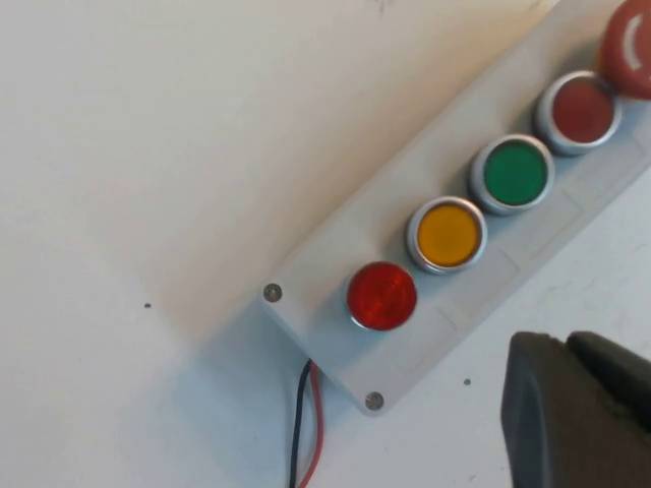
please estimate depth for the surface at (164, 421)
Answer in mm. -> 306 mm.
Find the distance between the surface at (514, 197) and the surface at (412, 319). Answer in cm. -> 5.9 cm.
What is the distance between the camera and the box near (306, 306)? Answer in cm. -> 24.0 cm.
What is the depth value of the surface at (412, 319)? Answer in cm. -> 23.9 cm.
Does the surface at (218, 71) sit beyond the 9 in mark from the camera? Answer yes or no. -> Yes.
